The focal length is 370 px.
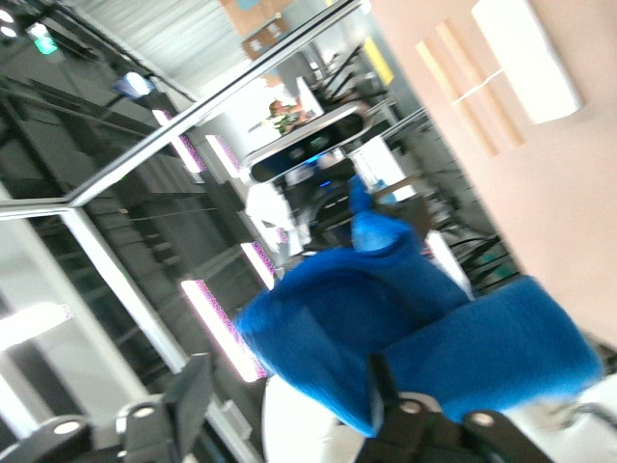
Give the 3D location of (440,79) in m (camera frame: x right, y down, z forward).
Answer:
(0.283, -0.336, 0.812)

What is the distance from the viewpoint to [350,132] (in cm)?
26.8

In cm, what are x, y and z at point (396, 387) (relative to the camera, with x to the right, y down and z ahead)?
(2.9, 5.2, 12.6)

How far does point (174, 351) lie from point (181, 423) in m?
1.205

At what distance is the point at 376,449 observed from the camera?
0.087 m

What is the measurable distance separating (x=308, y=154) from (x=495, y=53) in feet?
2.015

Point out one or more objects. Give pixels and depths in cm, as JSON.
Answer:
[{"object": "towel", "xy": [415, 339], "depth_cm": 16.5}]

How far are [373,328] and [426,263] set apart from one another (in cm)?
4.1

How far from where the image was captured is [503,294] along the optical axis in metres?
0.169

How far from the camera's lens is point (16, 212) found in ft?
3.224

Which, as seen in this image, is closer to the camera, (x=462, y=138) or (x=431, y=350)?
(x=431, y=350)

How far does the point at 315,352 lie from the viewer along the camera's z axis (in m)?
0.158

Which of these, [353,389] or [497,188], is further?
[497,188]

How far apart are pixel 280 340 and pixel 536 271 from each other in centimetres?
109.1

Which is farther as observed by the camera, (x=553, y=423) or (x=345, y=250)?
(x=553, y=423)

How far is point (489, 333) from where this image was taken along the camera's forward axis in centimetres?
16.0

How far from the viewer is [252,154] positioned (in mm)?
258

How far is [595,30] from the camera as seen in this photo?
49.0 centimetres
